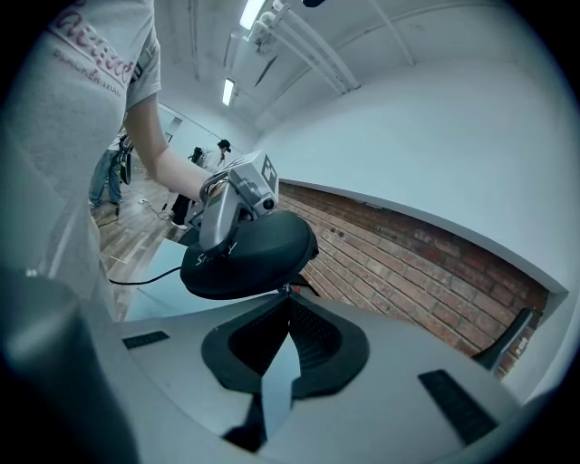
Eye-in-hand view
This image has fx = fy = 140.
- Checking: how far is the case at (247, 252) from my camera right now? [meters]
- Around 0.104 m.
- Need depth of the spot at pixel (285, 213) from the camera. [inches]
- Around 4.9 in.
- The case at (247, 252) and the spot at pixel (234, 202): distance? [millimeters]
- Around 73 mm.
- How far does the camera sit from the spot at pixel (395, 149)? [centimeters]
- Around 58.0 cm.
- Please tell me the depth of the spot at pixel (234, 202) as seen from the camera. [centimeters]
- Around 14.8 cm.
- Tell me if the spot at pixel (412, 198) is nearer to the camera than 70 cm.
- Yes.
